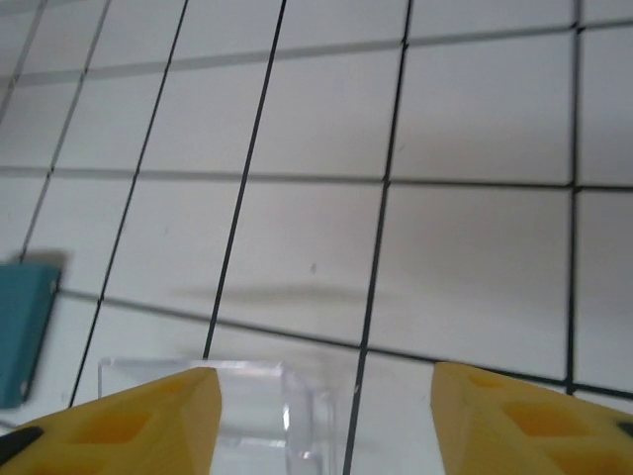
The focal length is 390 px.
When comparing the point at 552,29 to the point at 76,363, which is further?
the point at 76,363

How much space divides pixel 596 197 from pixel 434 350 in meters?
0.115

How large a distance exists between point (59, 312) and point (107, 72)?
217 millimetres

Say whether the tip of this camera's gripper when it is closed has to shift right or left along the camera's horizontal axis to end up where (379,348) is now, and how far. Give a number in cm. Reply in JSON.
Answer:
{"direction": "right", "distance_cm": 3.3}

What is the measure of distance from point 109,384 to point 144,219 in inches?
4.68

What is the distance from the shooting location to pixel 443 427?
83mm

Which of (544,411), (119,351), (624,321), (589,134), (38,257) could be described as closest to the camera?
(544,411)

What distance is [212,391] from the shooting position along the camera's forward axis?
0.280ft

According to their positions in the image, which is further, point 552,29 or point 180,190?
point 180,190

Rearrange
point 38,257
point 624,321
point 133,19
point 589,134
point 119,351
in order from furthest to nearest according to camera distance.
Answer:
point 133,19
point 38,257
point 119,351
point 589,134
point 624,321

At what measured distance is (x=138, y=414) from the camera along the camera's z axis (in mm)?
70

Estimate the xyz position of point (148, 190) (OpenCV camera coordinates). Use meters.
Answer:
(-0.129, -0.040, 0.300)

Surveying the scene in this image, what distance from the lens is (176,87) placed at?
0.320 meters

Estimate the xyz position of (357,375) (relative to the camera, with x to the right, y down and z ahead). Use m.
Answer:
(0.023, 0.074, 0.215)

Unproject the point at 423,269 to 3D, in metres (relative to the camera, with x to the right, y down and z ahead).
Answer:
(0.060, 0.016, 0.218)

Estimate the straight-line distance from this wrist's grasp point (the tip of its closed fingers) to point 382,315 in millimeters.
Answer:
131

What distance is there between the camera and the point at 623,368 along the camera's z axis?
0.583 ft

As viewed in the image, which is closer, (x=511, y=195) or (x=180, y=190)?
(x=511, y=195)

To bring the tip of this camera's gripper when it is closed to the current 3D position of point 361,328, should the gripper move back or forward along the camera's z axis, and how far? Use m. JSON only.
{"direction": "forward", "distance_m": 0.128}

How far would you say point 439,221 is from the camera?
0.222 m

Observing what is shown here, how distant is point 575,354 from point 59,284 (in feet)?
1.142

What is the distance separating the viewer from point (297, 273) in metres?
0.242

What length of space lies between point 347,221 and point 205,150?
0.419ft

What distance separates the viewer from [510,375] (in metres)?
0.191

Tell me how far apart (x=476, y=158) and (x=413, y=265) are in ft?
0.236

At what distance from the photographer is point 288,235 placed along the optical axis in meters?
0.251

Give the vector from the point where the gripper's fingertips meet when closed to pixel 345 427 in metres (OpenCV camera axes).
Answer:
(0.014, 0.066, 0.117)
